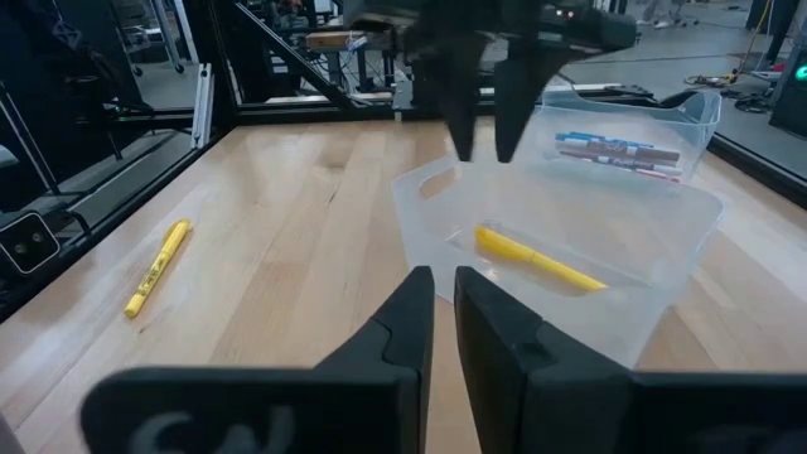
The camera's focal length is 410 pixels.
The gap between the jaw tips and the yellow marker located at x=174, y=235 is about 0.380 m.
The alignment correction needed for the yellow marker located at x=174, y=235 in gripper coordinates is 0.240 m left and 0.095 m down.
